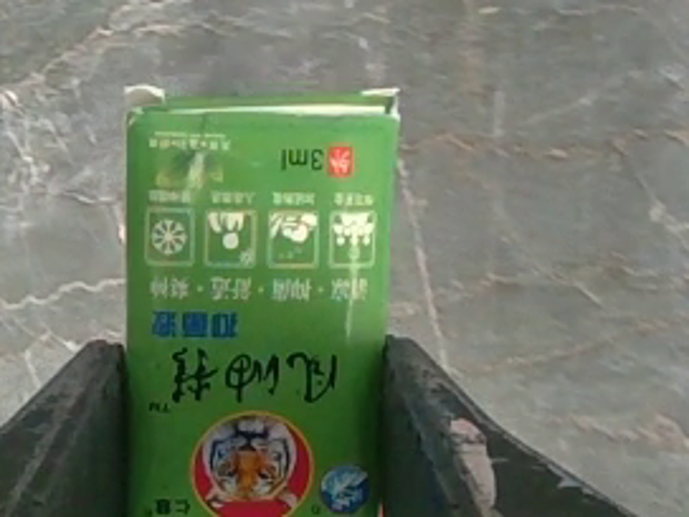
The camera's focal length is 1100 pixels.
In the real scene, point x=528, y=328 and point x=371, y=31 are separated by 6.7 cm, point to point.
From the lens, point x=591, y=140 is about 22.2 cm away.
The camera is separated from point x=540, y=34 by 21.8 cm.
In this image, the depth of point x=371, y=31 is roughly 21.2 cm.
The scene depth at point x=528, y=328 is 22.3 cm.
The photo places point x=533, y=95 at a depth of 21.9 cm.
